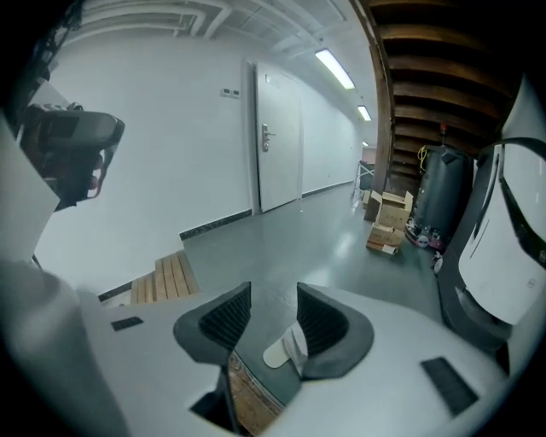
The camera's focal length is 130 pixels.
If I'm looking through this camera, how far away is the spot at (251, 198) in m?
1.61 m
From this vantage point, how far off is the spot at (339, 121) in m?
2.47 m
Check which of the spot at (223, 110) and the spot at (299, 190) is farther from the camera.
The spot at (299, 190)
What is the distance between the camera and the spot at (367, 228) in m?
1.29 m
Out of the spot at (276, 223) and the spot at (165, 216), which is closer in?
The spot at (165, 216)
